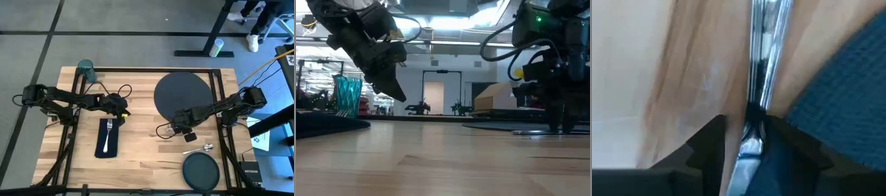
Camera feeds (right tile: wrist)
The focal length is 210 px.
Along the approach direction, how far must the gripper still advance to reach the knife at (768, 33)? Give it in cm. 0.6
